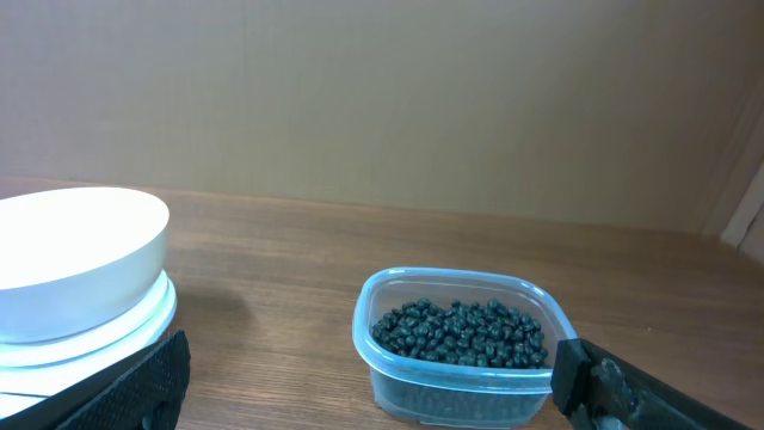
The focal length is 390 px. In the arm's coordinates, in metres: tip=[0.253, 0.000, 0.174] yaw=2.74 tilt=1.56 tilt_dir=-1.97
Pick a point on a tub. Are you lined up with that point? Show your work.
Tub: at (394, 382)
Spot straight below the gripper: below the picture
Gap right in the picture ≈ 0.019 m
Gap up in the picture ≈ 0.114 m
Picture right, in the arm's axes = (cos(yaw), sin(yaw)) = (cos(2.74), sin(2.74)) = (-0.920, 0.391)
Picture up, in the arm's axes = (-sin(yaw), cos(yaw)) = (-0.391, -0.920)
Move = gap right × picture right + gap up × picture up = 0.019 × (-0.920, 0.391) + 0.114 × (-0.391, -0.920) = (-0.062, -0.097) m
Target = tip + move = (0.253, 0.000) + (-0.062, -0.097) = (0.191, -0.097) m
Length of the move = √((-0.062)² + (-0.097)²) = 0.115 m
Lined up (within 0.02 m)? 0.115 ≥ 0.02, so no
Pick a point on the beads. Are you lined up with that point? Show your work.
Beads: at (460, 331)
Spot straight below the gripper: below the picture
Gap right in the picture ≈ 0.071 m
Gap up in the picture ≈ 0.160 m
Picture right, in the arm's axes = (cos(yaw), sin(yaw)) = (cos(2.74), sin(2.74)) = (-0.920, 0.391)
Picture up, in the arm's axes = (-sin(yaw), cos(yaw)) = (-0.391, -0.920)
Move = gap right × picture right + gap up × picture up = 0.071 × (-0.920, 0.391) + 0.160 × (-0.391, -0.920) = (-0.128, -0.119) m
Target = tip + move = (0.253, 0.000) + (-0.128, -0.119) = (0.125, -0.119) m
Length of the move = √((-0.128)² + (-0.119)²) = 0.175 m
Lined up (within 0.02 m)? 0.175 ≥ 0.02, so no
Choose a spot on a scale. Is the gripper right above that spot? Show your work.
Scale: at (102, 341)
Spot straight below the gripper: below the picture
Gap right in the picture ≈ -0.201 m
Gap up in the picture ≈ 0.151 m
Picture right, in the arm's axes = (cos(yaw), sin(yaw)) = (cos(2.74), sin(2.74)) = (-0.920, 0.391)
Picture up, in the arm's axes = (-sin(yaw), cos(yaw)) = (-0.391, -0.920)
Move = gap right × picture right + gap up × picture up = -0.201 × (-0.920, 0.391) + 0.151 × (-0.391, -0.920) = (0.126, -0.218) m
Target = tip + move = (0.253, 0.000) + (0.126, -0.218) = (0.379, -0.218) m
Length of the move = √(0.126² + (-0.218)²) = 0.252 m
Lined up (within 0.02 m)? 0.252 ≥ 0.02, so no
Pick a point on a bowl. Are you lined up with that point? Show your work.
Bowl: at (72, 256)
Spot straight below the gripper: below the picture
Gap right in the picture ≈ -0.287 m
Gap up in the picture ≈ 0.242 m
Picture right, in the arm's axes = (cos(yaw), sin(yaw)) = (cos(2.74), sin(2.74)) = (-0.920, 0.391)
Picture up, in the arm's axes = (-sin(yaw), cos(yaw)) = (-0.391, -0.920)
Move = gap right × picture right + gap up × picture up = -0.287 × (-0.920, 0.391) + 0.242 × (-0.391, -0.920) = (0.169, -0.335) m
Target = tip + move = (0.253, 0.000) + (0.169, -0.335) = (0.422, -0.335) m
Length of the move = √(0.169² + (-0.335)²) = 0.375 m
Lined up (within 0.02 m)? 0.375 ≥ 0.02, so no
